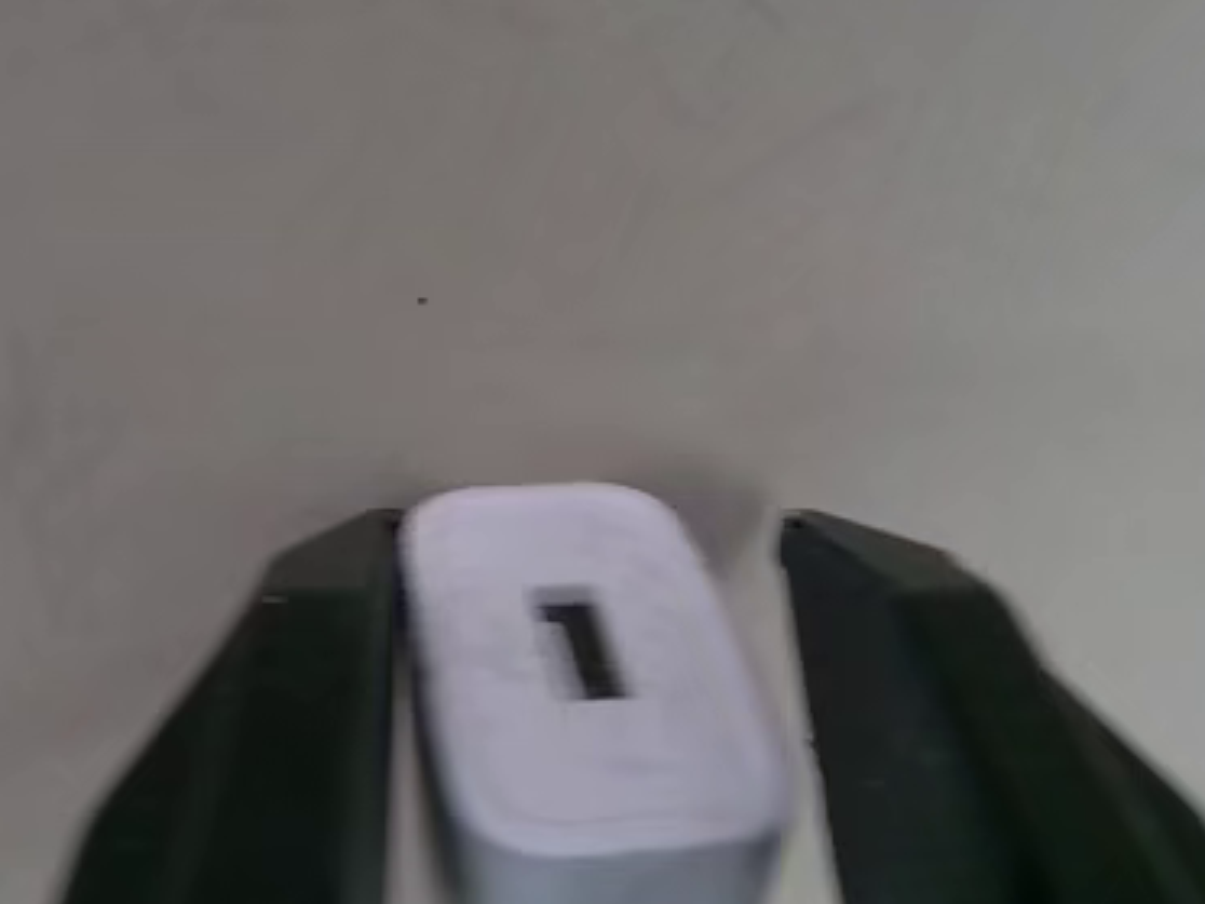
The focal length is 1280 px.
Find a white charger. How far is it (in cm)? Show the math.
Position in the image: (610, 795)
Edges: (431, 858), (774, 855)
Size in the image = √((774 - 431)² + (858 - 855)²) = 343 px
Real size ≈ 2.3 cm
Distance from the camera = focal length × real size / size in the image = 1280 × 2.3 / 343 = 8.6 cm
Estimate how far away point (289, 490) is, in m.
0.098
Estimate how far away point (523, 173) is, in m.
0.088
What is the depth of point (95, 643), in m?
0.104
